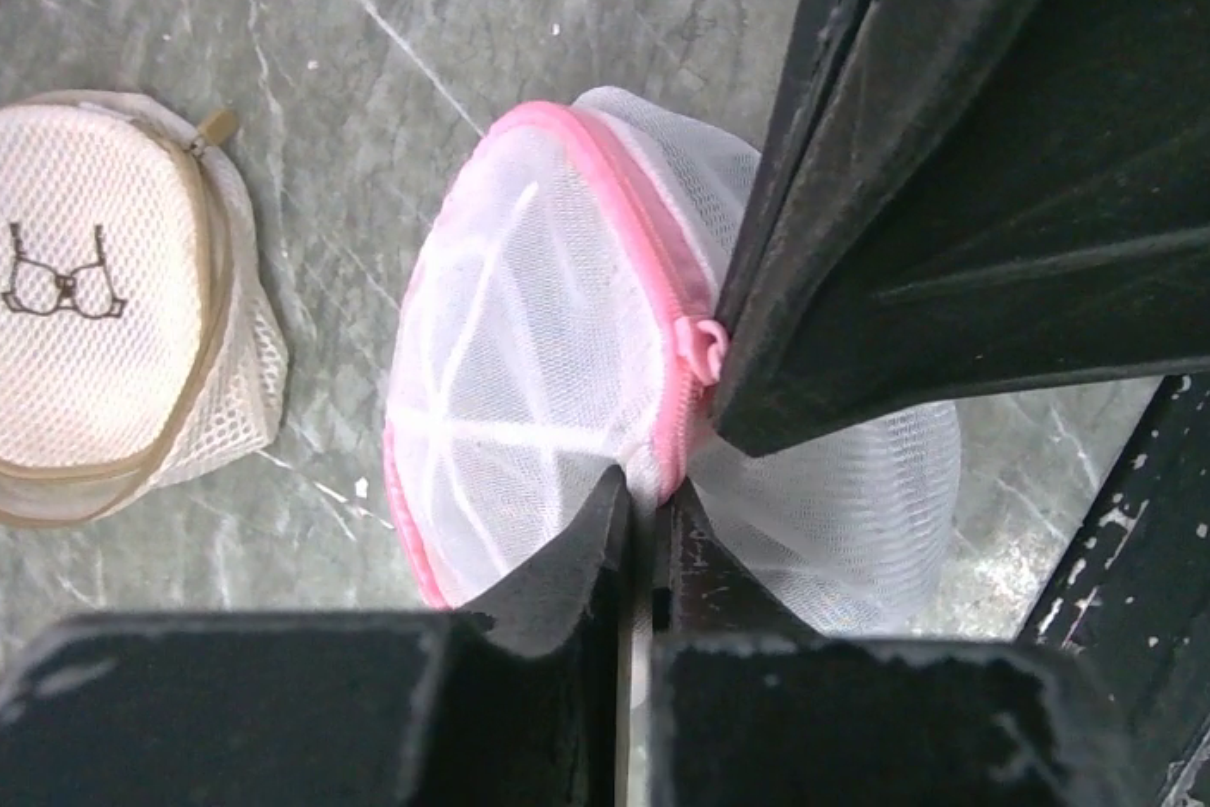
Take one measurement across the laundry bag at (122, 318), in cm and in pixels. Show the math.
Real size ~ 17.2 cm
Edges: (122, 95), (122, 505)
Size in the image = 505 - 95 = 410 px
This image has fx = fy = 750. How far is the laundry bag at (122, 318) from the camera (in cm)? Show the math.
Depth = focal length * real size / size in the image = 750 * 17.2 / 410 = 31.5 cm
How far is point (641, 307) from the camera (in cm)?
12.5
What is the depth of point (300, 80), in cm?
30.8
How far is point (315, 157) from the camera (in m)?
0.309
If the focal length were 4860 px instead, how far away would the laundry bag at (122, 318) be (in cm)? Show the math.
Depth = focal length * real size / size in the image = 4860 * 17.2 / 410 = 203.9 cm
